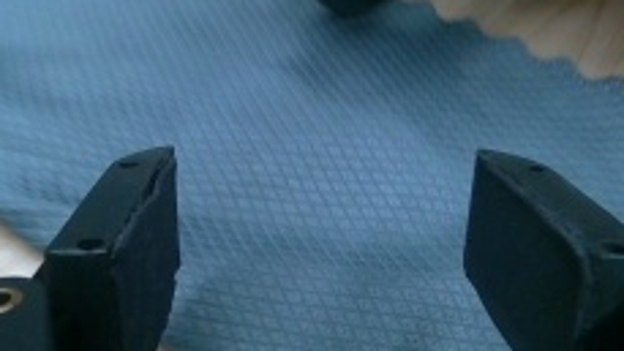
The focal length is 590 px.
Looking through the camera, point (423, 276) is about 5.1 in away.
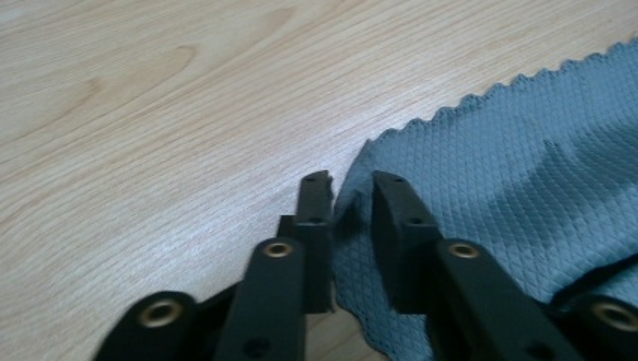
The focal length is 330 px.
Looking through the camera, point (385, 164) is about 4.0 in away.
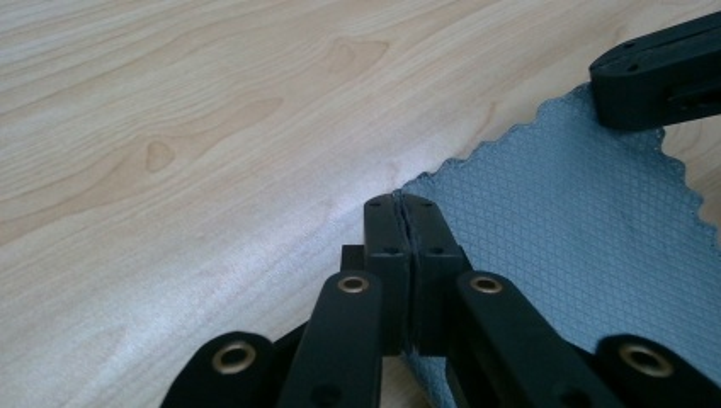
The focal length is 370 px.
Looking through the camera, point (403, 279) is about 3.0 in away.
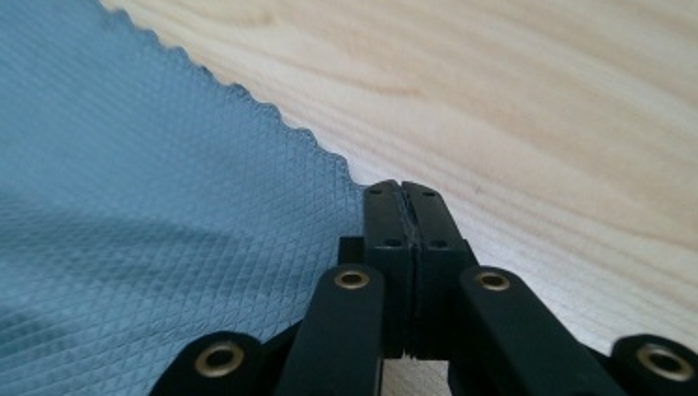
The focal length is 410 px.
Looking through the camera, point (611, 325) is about 4.4 in away.
